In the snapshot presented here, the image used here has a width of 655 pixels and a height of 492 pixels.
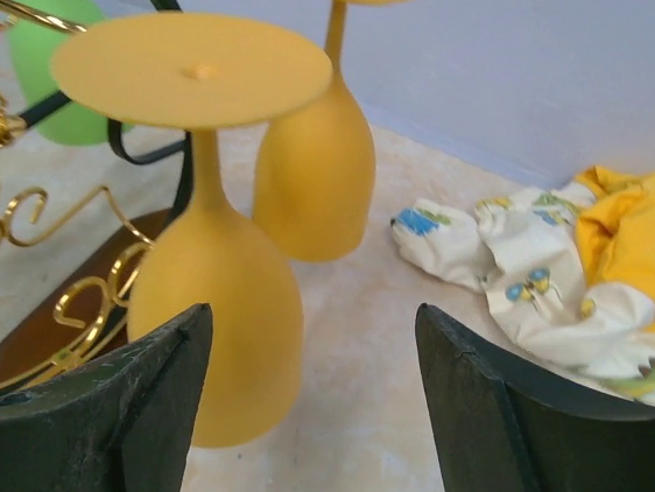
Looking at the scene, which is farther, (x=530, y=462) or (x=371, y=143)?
(x=371, y=143)

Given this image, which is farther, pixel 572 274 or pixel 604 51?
pixel 604 51

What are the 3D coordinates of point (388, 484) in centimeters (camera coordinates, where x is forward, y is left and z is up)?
(30.7, -4.2, -16.2)

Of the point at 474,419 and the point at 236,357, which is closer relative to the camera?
the point at 474,419

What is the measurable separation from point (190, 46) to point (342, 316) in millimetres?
283

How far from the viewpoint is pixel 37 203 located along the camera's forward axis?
0.425m

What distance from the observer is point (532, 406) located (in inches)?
2.77

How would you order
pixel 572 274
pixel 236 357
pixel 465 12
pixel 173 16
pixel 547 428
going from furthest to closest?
pixel 465 12, pixel 572 274, pixel 236 357, pixel 173 16, pixel 547 428

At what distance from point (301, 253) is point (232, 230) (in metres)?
0.137

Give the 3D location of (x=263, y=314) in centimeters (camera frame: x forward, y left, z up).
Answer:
(17.6, 2.5, -2.6)

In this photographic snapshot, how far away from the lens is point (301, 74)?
0.431 feet

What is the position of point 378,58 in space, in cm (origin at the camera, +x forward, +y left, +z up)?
(53.8, -6.0, 22.0)

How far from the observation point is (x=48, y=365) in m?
0.302

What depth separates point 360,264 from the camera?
1.387ft

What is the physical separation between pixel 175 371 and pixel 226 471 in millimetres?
230

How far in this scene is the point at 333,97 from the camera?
248mm

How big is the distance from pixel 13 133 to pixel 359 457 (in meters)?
0.279

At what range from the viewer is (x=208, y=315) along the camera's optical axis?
14.4 centimetres

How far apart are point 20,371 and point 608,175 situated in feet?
1.814

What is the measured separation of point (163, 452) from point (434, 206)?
1.251 feet

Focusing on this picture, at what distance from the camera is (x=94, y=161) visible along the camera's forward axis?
0.473 m

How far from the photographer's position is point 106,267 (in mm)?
383

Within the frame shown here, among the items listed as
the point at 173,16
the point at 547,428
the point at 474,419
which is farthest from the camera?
the point at 173,16
